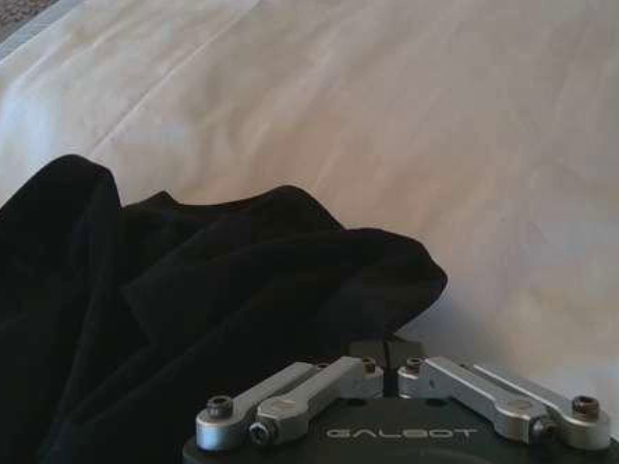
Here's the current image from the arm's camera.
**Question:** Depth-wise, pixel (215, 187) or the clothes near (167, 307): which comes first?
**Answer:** the clothes near (167, 307)

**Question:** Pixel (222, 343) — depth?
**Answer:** 234 mm

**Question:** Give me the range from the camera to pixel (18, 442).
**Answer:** 238 mm

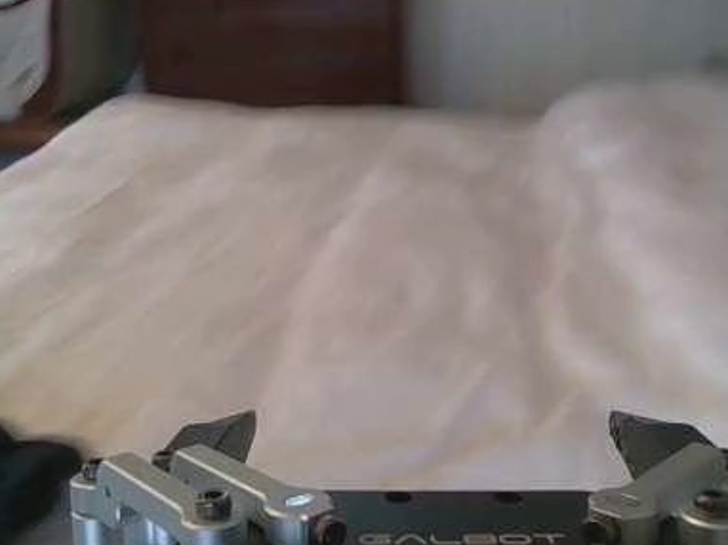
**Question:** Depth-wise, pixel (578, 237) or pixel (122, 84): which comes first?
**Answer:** pixel (578, 237)

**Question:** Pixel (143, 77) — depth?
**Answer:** 3216 mm

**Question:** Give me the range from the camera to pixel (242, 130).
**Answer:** 1495 mm

